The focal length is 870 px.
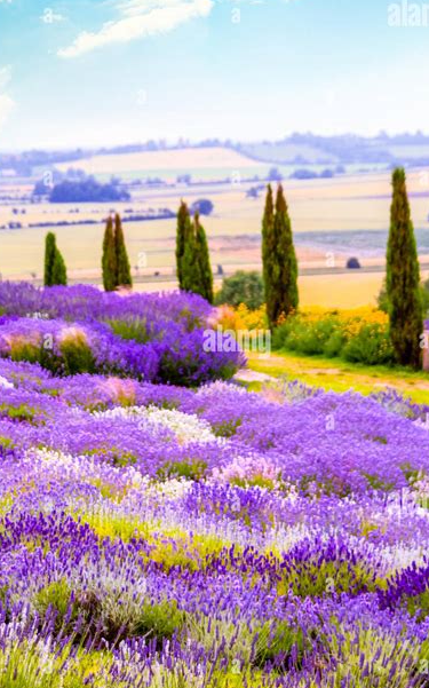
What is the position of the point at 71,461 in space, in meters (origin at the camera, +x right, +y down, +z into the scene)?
(-0.88, 0.73, 5.41)

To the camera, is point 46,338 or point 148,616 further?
point 46,338

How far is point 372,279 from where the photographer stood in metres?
26.1

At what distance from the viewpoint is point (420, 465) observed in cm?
610

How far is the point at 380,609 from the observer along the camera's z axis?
11.2 feet

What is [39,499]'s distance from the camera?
4455 mm

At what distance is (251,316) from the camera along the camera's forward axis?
2134 cm

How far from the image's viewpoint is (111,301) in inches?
480

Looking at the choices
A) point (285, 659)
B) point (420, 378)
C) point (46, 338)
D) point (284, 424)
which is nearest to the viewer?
point (285, 659)

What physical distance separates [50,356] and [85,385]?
147 centimetres

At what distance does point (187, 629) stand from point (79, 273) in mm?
26248

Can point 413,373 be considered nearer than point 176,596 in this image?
No

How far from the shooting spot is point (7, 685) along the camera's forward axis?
99.9 inches

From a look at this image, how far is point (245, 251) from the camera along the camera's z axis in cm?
3298

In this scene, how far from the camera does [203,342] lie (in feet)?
35.0

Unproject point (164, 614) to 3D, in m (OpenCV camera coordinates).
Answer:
(-0.19, 1.00, 3.23)

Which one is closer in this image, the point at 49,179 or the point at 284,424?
the point at 284,424

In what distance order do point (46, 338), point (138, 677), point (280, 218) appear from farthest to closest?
point (280, 218)
point (46, 338)
point (138, 677)

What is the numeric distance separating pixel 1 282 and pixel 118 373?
4045 mm

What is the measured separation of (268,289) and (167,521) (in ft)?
48.4

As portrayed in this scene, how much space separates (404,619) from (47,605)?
1336mm

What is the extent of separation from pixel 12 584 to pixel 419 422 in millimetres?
5345

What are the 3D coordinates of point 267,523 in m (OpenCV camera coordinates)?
(0.27, 0.92, 4.45)
